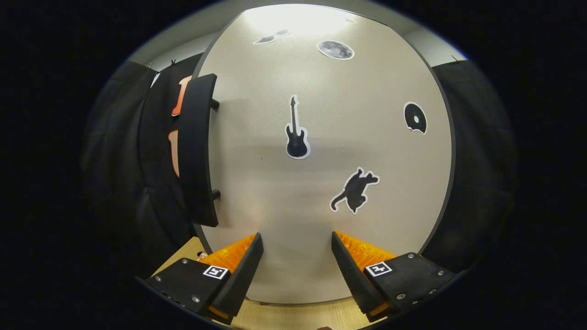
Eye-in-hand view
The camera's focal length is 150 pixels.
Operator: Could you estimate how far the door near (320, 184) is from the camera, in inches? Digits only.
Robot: 5.5
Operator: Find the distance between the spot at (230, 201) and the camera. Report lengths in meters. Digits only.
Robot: 0.143
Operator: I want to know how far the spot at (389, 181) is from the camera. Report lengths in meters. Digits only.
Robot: 0.141
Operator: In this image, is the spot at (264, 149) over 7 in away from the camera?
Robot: no
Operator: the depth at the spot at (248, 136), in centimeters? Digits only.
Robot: 13.3
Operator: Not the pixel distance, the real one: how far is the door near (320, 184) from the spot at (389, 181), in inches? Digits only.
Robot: 3.3
